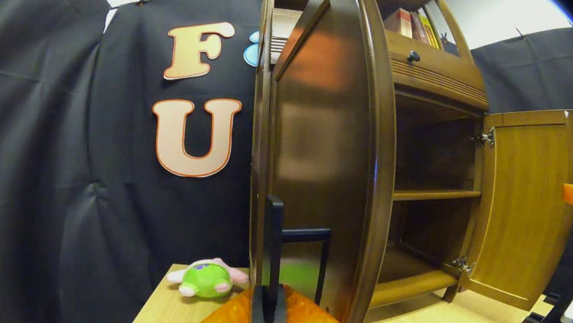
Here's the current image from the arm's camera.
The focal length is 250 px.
> Which is closer to where the photo was taken from, the spot at <401, 278> or the spot at <234, 246>?
A: the spot at <401, 278>
B: the spot at <234, 246>
A
> Please report the distance between the lens and the green plush toy at <207, 278>.
A: 56.1 centimetres
B: 30.7 centimetres
A
> Now determine: the spot at <198, 42> or the spot at <177, 285>, which is farther from the camera?
A: the spot at <177, 285>
B: the spot at <198, 42>
B
> As seen in the photo, which lies farther from the camera: the spot at <189, 203> or the spot at <306, 315>?
A: the spot at <189, 203>
B: the spot at <306, 315>
A
> From this vantage point, how far off is the spot at <105, 181>?
A: 663.7 centimetres
B: 316.8 centimetres
C: 151.3 centimetres
D: 72.2 centimetres
D
